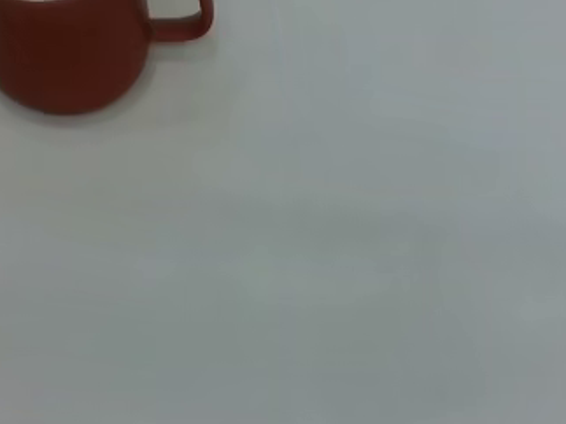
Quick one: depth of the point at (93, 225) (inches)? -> It's roughly 21.6 in from the lens.
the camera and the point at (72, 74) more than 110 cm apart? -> No.
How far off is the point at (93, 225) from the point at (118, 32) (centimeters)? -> It's about 9.9 cm.
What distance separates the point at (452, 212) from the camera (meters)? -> Estimated at 0.566 m.
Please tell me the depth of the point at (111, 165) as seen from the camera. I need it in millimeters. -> 570 mm, roughly.
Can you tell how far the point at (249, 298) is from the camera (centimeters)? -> Maybe 53.1 cm.
